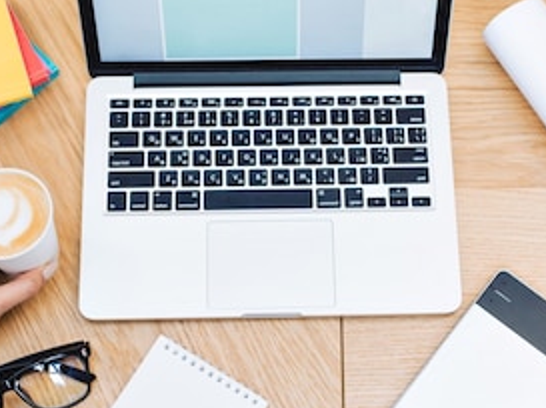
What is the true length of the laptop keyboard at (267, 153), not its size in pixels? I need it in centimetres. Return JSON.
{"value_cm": 26.3}

